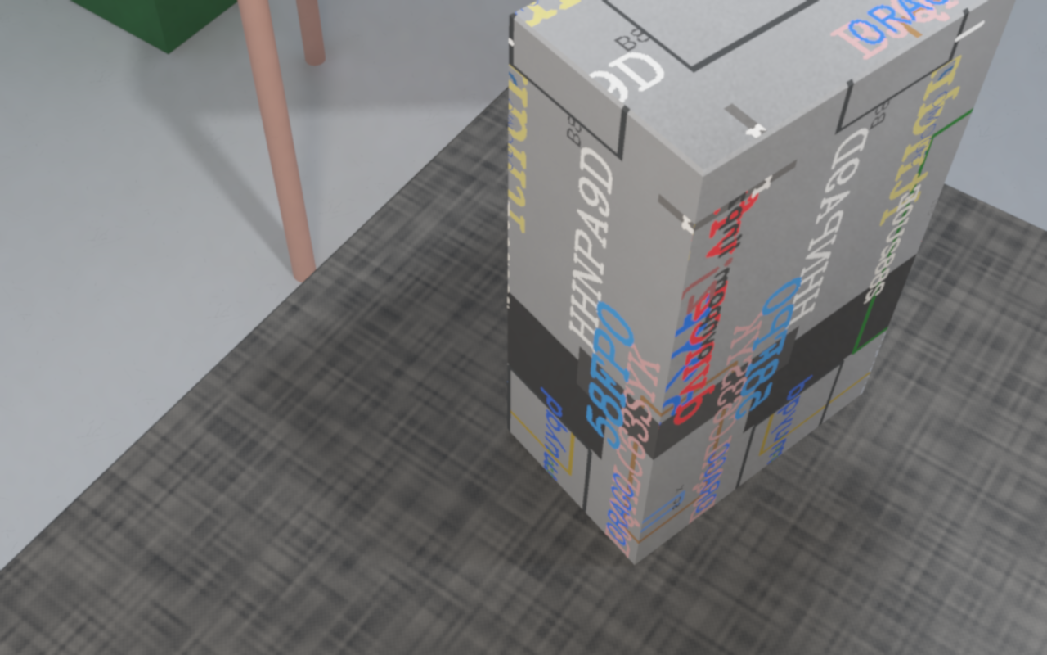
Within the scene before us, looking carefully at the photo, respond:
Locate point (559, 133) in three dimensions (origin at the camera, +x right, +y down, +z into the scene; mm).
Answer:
(8, -44, 299)

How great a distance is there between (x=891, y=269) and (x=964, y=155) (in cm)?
141.6

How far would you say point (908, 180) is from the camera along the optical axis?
33.6 centimetres

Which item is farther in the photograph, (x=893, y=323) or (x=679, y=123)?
(x=893, y=323)

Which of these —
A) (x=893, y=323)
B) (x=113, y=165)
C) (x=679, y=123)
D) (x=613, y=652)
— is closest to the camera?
(x=679, y=123)

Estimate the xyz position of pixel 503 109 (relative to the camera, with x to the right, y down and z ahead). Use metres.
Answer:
(-0.008, -0.086, 0.516)

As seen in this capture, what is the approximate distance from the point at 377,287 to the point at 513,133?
15.6cm

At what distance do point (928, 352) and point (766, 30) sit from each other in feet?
0.642

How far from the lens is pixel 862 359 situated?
1.347ft

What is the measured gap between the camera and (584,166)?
0.297 meters

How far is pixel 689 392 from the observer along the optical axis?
33.3cm

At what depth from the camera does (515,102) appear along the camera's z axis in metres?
0.308

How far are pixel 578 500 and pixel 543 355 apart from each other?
0.194 ft

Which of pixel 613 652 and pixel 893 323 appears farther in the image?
pixel 893 323

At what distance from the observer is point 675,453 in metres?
0.356

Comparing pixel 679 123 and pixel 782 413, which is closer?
pixel 679 123

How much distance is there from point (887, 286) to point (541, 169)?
12.3 cm

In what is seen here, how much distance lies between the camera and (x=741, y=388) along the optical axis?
0.356 m

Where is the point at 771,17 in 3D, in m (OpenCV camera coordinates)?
(0.055, -0.068, 0.289)

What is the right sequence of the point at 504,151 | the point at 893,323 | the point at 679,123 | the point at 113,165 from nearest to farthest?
the point at 679,123, the point at 893,323, the point at 504,151, the point at 113,165

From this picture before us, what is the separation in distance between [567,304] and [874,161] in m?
0.085

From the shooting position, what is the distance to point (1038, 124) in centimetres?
173.0

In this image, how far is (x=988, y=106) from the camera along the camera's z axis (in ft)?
5.740
